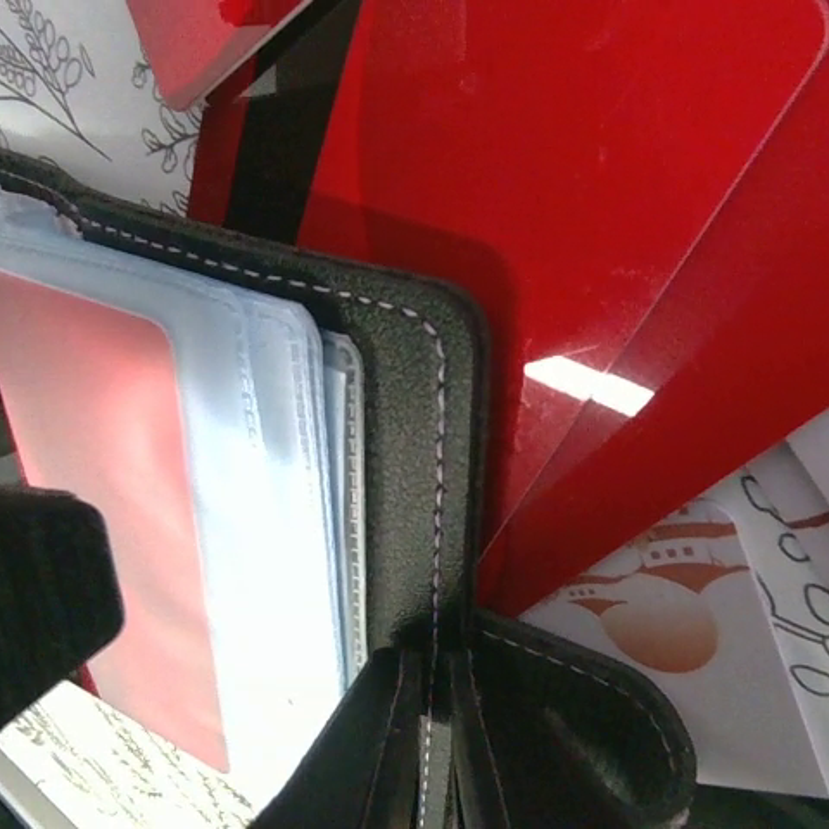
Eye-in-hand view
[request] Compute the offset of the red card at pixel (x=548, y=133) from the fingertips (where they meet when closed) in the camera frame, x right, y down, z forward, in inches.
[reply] (0.3, -2.3, -1.3)
